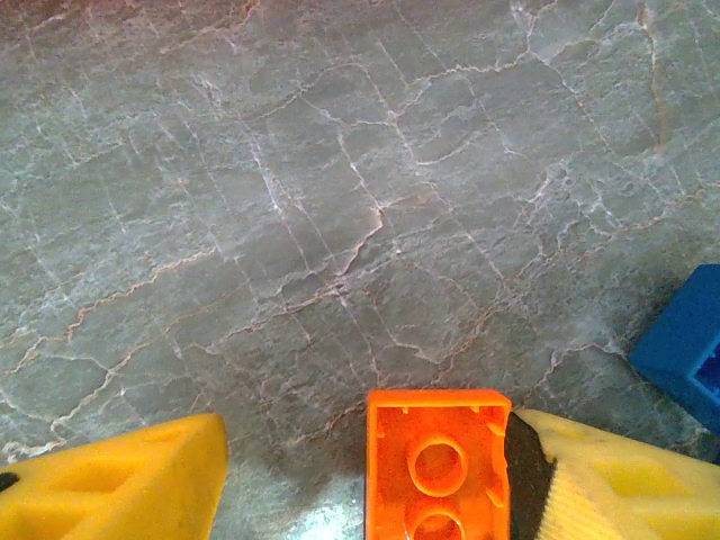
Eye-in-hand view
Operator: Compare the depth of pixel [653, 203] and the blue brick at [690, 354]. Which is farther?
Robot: Depth comparison of pixel [653, 203] and the blue brick at [690, 354]: the farther is pixel [653, 203].
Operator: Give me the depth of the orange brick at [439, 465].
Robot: The orange brick at [439, 465] sits 4.0 inches from the camera.
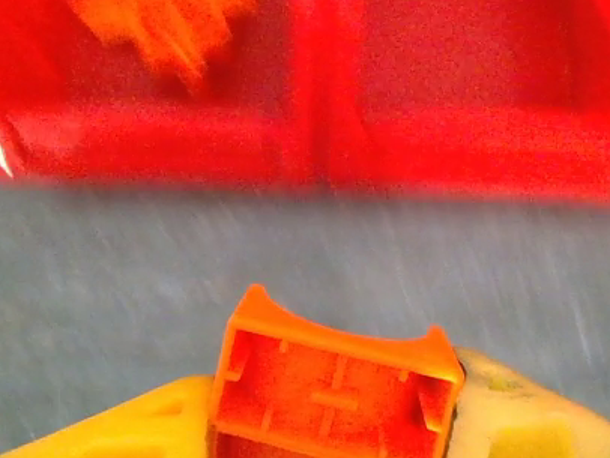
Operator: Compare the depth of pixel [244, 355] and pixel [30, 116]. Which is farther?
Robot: Depth comparison of pixel [244, 355] and pixel [30, 116]: the farther is pixel [30, 116].
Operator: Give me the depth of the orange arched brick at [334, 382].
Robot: The orange arched brick at [334, 382] sits 3.1 inches from the camera.
